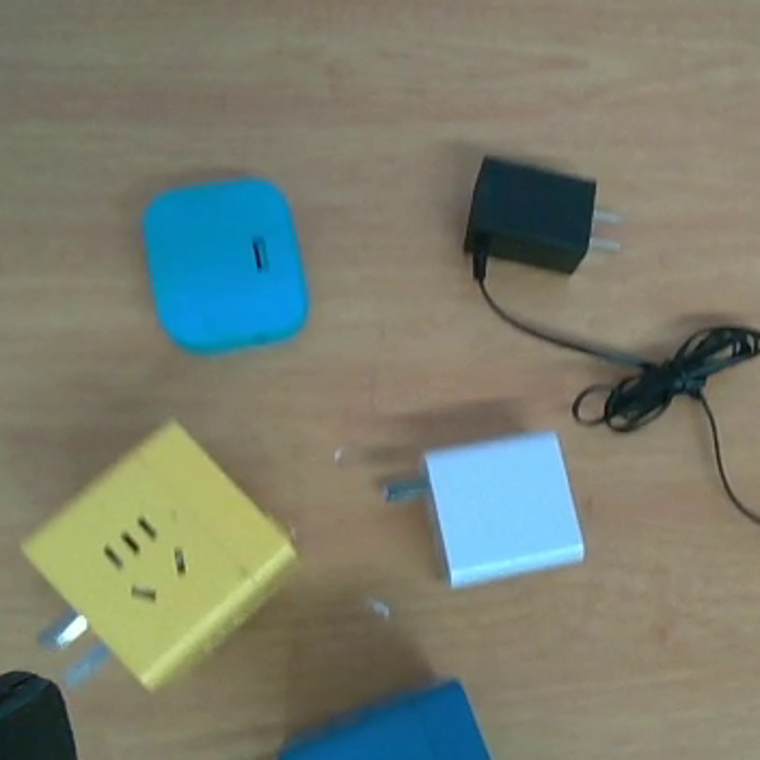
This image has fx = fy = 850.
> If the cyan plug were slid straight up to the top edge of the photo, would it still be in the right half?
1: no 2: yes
1
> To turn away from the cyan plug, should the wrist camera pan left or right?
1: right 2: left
1
